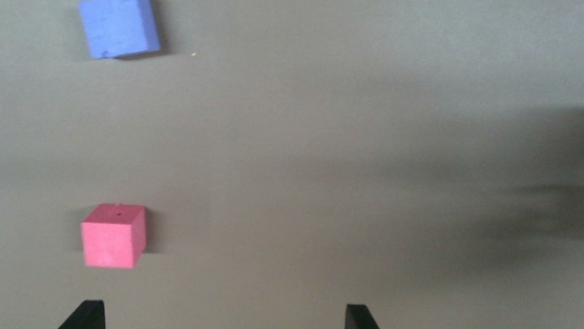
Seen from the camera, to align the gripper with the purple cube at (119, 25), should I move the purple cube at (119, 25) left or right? right
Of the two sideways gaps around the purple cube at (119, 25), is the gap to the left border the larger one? no
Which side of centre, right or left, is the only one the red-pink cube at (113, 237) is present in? left
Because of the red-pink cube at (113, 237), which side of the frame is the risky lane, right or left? left
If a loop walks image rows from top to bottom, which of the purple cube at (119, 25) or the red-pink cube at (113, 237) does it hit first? the purple cube
